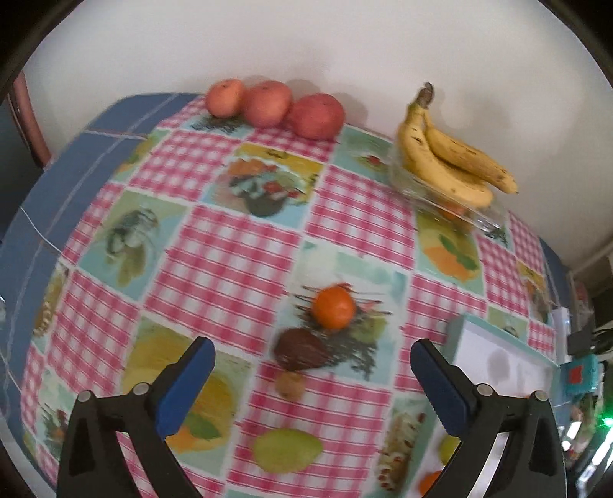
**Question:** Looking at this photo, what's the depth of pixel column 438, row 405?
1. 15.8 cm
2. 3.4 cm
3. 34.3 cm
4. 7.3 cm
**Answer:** 4

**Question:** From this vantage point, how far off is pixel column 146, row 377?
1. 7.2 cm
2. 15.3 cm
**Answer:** 2

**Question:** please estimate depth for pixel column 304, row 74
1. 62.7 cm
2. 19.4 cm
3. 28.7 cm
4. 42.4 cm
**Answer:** 3

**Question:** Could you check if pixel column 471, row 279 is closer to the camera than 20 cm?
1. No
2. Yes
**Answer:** 1

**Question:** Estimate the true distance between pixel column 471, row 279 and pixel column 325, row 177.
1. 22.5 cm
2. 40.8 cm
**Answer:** 1

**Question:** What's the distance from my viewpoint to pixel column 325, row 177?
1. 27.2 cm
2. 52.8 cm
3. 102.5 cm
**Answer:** 1

